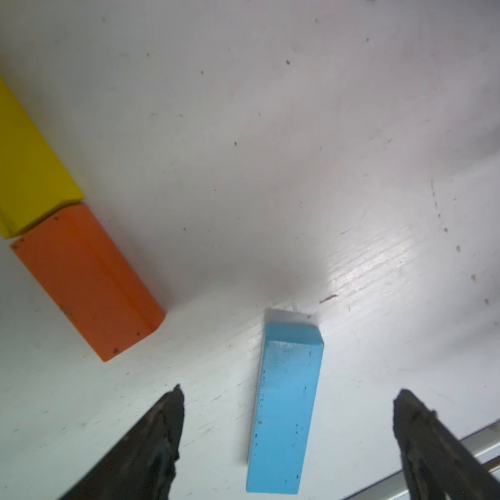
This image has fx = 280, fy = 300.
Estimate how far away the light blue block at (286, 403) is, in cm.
14.0
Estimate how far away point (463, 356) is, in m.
0.158
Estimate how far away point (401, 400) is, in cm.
9.0
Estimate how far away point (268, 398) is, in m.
0.139
